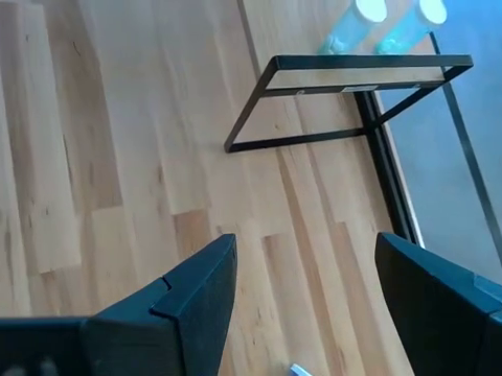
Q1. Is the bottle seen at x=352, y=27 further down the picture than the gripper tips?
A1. no

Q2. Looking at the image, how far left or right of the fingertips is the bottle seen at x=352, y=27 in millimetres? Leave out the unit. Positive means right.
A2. 43

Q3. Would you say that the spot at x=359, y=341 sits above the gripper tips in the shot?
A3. no

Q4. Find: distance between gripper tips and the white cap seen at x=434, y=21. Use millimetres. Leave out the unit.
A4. 234

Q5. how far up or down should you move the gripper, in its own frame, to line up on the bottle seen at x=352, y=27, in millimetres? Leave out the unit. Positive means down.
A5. -79

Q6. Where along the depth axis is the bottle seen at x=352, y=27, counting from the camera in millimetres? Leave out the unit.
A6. 251

